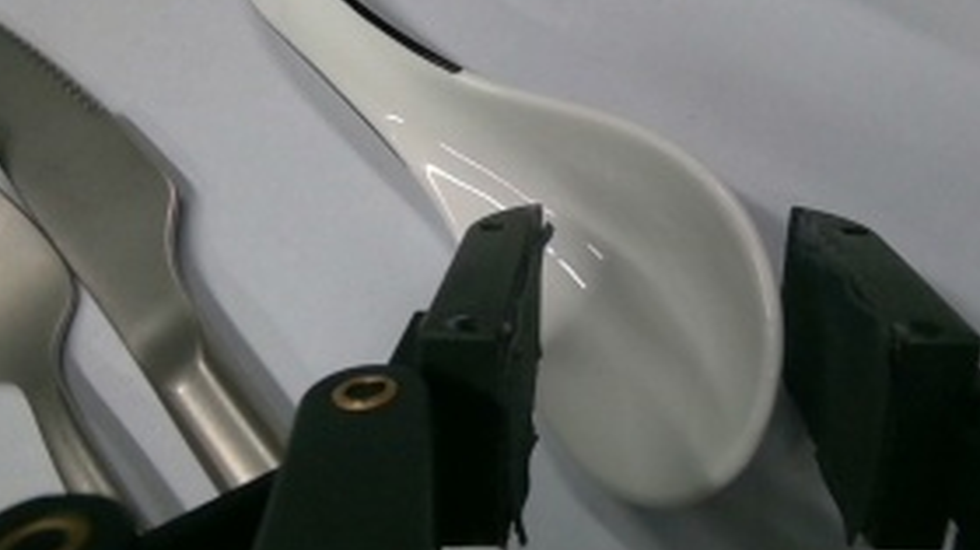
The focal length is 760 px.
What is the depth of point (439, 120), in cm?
11.9
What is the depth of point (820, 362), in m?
0.083
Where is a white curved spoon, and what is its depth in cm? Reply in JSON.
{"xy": [663, 331], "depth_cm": 9.4}
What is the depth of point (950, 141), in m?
0.118
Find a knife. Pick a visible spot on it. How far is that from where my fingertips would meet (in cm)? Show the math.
Where the fingertips would meet: at (647, 254), depth ≈ 11.2 cm
Knife: at (85, 173), depth ≈ 13.3 cm
Forward = object depth - fingertip depth = 13.3 - 11.2 = 2.1 cm
Right of the fingertips ≈ -9.7 cm
Down from the fingertips ≈ -1.3 cm
Straight-line distance = √(forward² + right² + down²) = √(2.1² + (-9.7)² + (-1.3)²) = 10.0 cm
